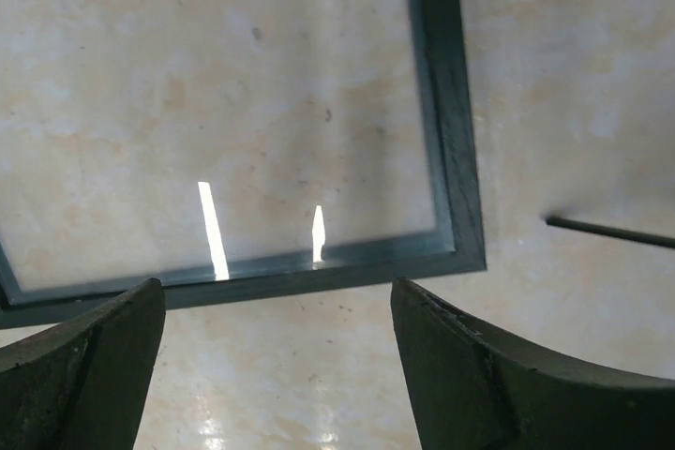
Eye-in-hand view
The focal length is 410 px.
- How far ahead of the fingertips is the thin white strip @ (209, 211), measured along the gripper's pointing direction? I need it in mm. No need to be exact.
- 88 mm
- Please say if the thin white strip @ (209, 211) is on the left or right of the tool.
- left
